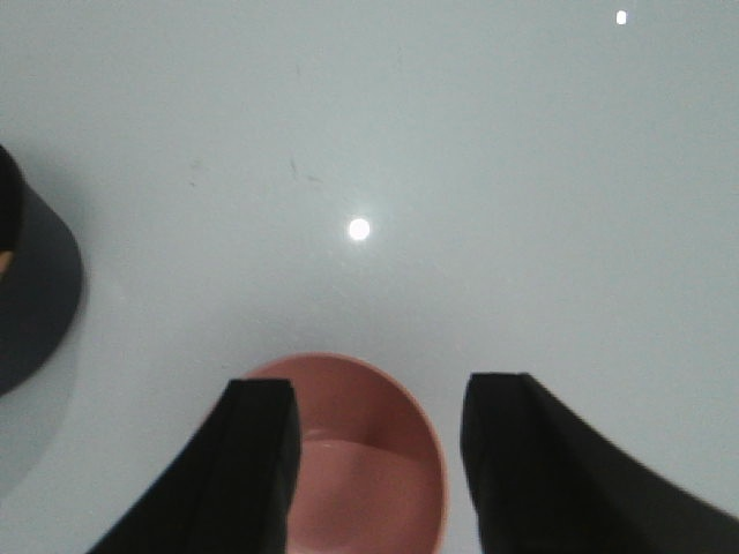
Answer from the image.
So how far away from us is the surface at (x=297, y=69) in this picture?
50.1 cm
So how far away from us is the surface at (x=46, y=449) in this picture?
35.1 cm
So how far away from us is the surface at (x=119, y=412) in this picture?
36.2 cm
